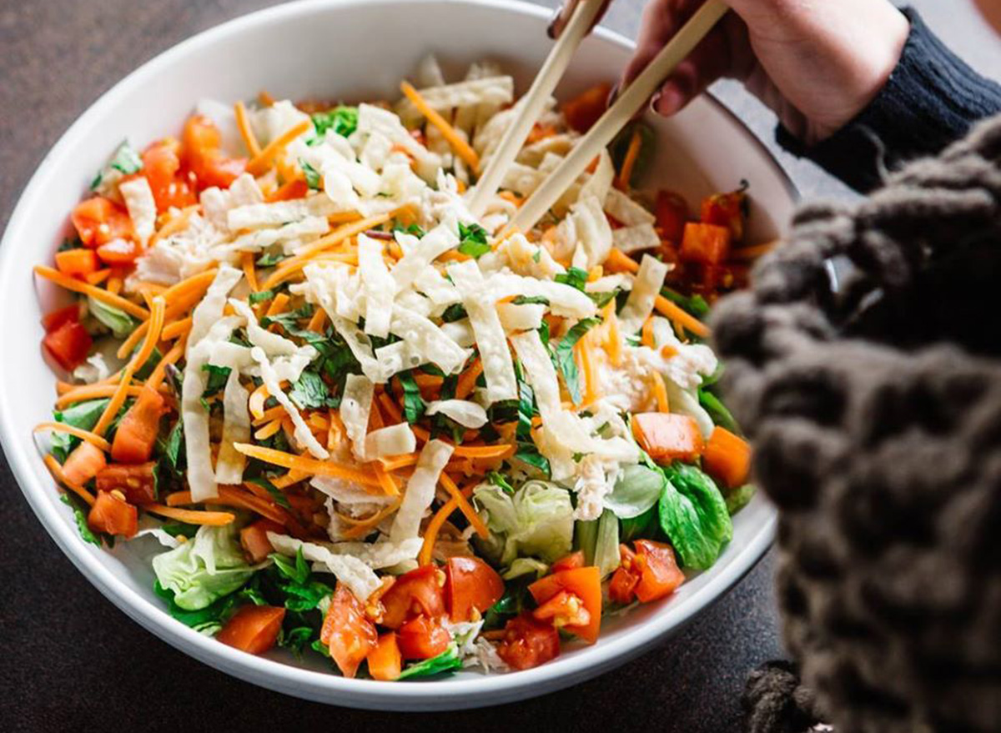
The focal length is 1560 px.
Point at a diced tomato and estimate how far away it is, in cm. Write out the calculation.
Pixel: (347, 631)
Endpoints: (341, 583), (352, 676)
Size in pixels = sqrt((352 - 341)**2 + (676 - 583)**2) = 94 px
Actual size ~ 3.3 cm
Distance from the camera = focal length * actual size / size in pixels = 1560 * 3.3 / 94 = 54.8 cm
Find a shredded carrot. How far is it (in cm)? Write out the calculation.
Pixel: (306, 464)
Endpoints: (233, 445), (377, 482)
Size in pixels = sqrt((377 - 233)**2 + (482 - 445)**2) = 149 px
Actual size ~ 5.3 cm
Distance from the camera = focal length * actual size / size in pixels = 1560 * 5.3 / 149 = 55.5 cm
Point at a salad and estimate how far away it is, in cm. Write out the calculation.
Pixel: (395, 378)
Endpoints: (45, 338), (736, 428)
Size in pixels = sqrt((736 - 45)**2 + (428 - 338)**2) = 697 px
Actual size ~ 26.0 cm
Distance from the camera = focal length * actual size / size in pixels = 1560 * 26.0 / 697 = 58.2 cm
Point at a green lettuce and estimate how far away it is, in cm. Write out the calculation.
Pixel: (694, 516)
Endpoints: (679, 463), (709, 567)
Size in pixels = sqrt((709 - 679)**2 + (567 - 463)**2) = 108 px
Actual size ~ 4.0 cm
Distance from the camera = focal length * actual size / size in pixels = 1560 * 4.0 / 108 = 57.8 cm
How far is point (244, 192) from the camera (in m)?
0.621
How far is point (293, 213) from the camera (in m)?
0.613
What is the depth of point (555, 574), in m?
0.570
